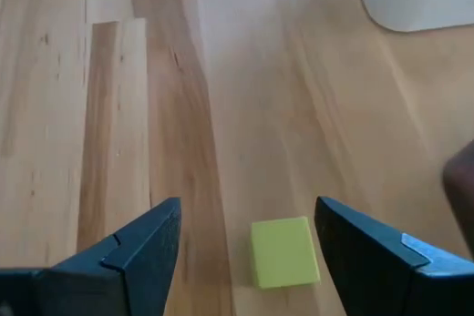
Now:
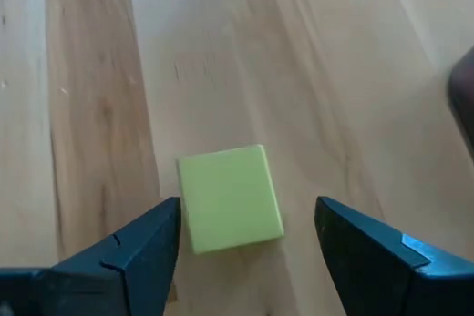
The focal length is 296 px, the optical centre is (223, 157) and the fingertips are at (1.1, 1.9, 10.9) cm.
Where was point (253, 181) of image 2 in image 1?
[300, 244]
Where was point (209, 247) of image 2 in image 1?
[269, 285]
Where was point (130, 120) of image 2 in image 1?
[207, 188]
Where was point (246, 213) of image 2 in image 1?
[295, 265]
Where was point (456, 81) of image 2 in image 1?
[448, 174]
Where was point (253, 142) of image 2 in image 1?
[297, 215]
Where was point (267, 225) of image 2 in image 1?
[308, 273]
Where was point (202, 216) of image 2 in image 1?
[266, 265]
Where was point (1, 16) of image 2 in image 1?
[117, 104]
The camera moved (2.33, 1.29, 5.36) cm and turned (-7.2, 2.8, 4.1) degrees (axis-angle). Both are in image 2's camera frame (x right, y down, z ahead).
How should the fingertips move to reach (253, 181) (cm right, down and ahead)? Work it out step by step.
Same point in image 1: (300, 244)
Lens distortion: small
Without the rotation = (300, 244) rotated by (7.2, -2.8, -4.1) degrees = (287, 199)
Disparity in x = 287 - 253 = 34 px
Pixels from centre = 287 - 223 = 64 px
Depth = (focal length * move right - pixels from centre * move ahead) / disparity = (296 * 2.33 - 64 * 5.36) / 34 = (689.68 - 343.04) / 34 = 346.64 / 34 = 10.2 cm
Right of the camera = (x - centre x) * depth / focal length = (253 - 223) * 10.2 / 296 = 1.0 cm
Down from the camera = (y - centre y) * depth / focal length = (181 - 157) * 10.2 / 296 = 0.8 cm
From the fingertips = (right, down, depth) - fingertips = (1.0, 0.8, 10.2) - (1.1, 1.9, 10.9) = (-0.1, -1.1, -0.7) cm
Between the fingers? maybe
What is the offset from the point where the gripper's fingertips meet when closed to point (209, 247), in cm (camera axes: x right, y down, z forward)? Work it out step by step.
Same point in image 1: (269, 285)
Lens distortion: small
Without the rotation = (269, 285) rotated by (7.2, -2.8, -4.1) degrees = (260, 239)
Disparity in x = 260 - 209 = 51 px
Pixels from centre = 260 - 223 = 37 px
Depth = (focal length * move right - pixels from centre * move ahead) / disparity = (296 * 2.33 - 37 * 5.36) / 51 = (689.68 - 198.32) / 51 = 491.36 / 51 = 9.6 cm
Right of the camera = (x - centre x) * depth / focal length = (209 - 223) * 9.6 / 296 = -0.5 cm
Down from the camera = (y - centre y) * depth / focal length = (247 - 157) * 9.6 / 296 = 2.9 cm
From the fingertips = (right, down, depth) - fingertips = (-0.5, 2.9, 9.6) - (1.1, 1.9, 10.9) = (-1.6, 1.0, -1.3) cm
Between the fingers? yes
